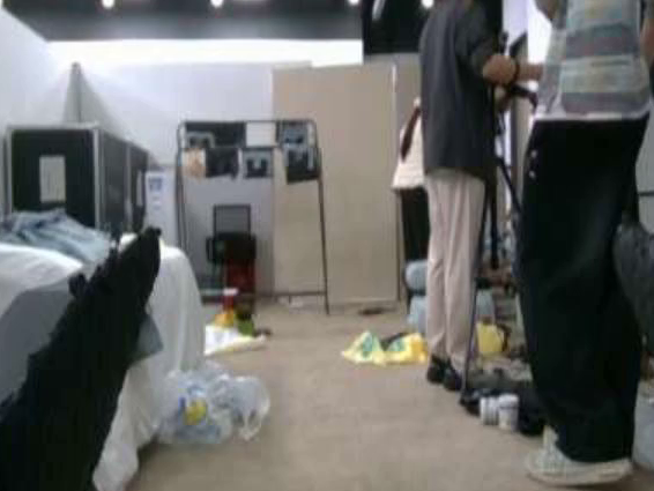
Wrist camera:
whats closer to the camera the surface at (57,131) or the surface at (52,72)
The surface at (57,131).
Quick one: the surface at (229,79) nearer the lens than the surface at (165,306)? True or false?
False.
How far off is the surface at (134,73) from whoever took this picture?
6.56 meters.
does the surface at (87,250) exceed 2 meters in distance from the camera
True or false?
False.
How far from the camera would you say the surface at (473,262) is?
2.60 meters.
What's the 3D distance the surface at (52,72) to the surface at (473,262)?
5.22 meters.
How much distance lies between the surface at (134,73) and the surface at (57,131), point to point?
1.53 meters.
